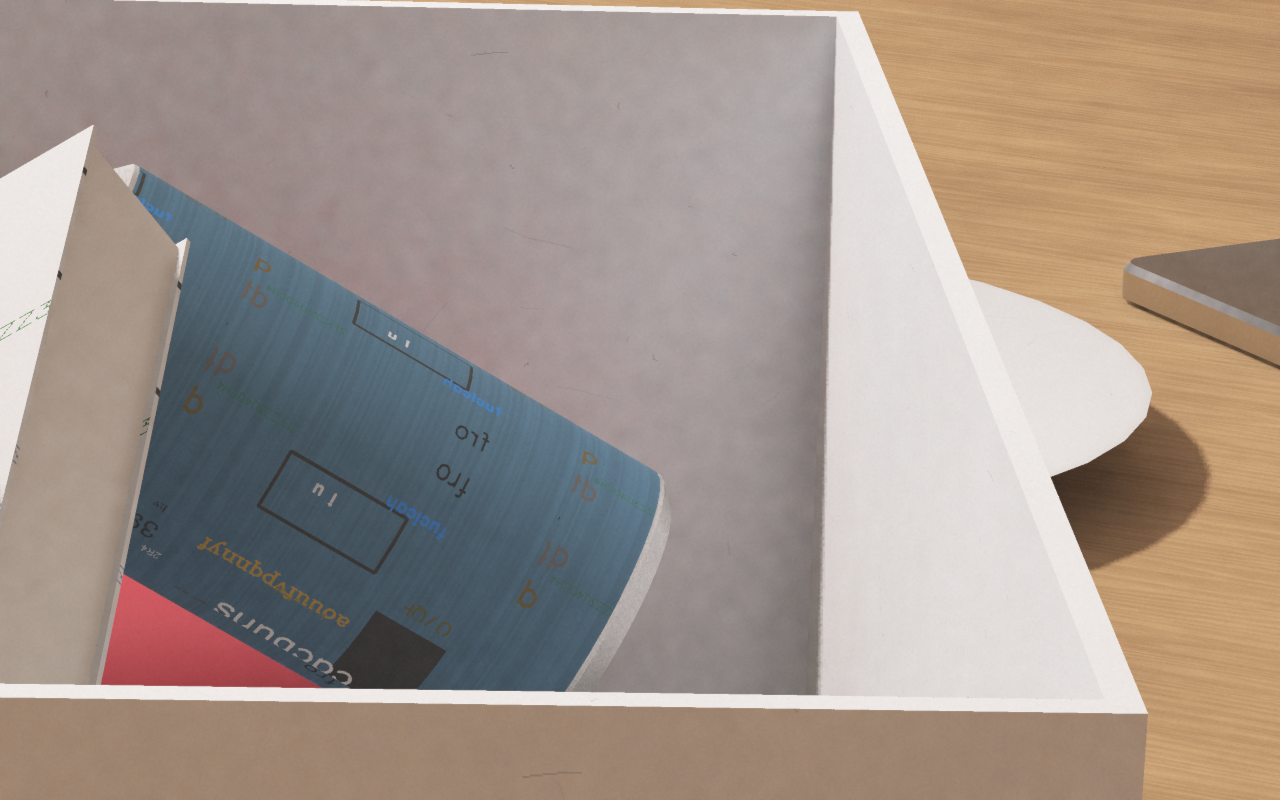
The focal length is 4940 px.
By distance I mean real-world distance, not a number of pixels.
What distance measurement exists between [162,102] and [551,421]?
0.13 metres

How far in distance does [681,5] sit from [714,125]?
0.79 metres

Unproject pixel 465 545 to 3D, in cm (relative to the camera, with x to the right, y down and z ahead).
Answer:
(-3.1, 2.6, 88.8)

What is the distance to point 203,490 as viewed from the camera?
0.88m

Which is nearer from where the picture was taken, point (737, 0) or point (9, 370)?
point (9, 370)

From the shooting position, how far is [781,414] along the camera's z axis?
1.02 meters

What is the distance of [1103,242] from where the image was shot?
1490 millimetres

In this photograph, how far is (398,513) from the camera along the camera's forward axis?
88.5 cm

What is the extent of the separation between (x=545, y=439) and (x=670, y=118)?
12.0 centimetres

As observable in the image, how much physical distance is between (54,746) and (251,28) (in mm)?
395

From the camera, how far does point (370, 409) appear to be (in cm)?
88.7

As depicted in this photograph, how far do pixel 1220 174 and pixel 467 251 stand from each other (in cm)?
60.9

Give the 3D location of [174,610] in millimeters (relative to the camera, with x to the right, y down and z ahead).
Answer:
(-90, 41, 959)

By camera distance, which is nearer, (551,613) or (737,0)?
(551,613)

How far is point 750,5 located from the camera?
1788 millimetres

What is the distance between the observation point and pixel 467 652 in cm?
89.2

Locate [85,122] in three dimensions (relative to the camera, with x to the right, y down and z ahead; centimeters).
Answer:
(-11.2, -5.6, 99.7)

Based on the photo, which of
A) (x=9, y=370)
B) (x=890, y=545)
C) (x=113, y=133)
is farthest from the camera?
(x=113, y=133)

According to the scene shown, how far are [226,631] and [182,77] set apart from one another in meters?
0.14

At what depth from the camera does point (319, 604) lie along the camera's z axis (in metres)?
0.89

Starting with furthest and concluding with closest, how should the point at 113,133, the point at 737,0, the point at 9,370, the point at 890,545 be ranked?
the point at 737,0, the point at 113,133, the point at 890,545, the point at 9,370

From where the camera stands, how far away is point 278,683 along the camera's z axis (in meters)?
0.95

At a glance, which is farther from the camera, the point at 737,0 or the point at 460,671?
the point at 737,0
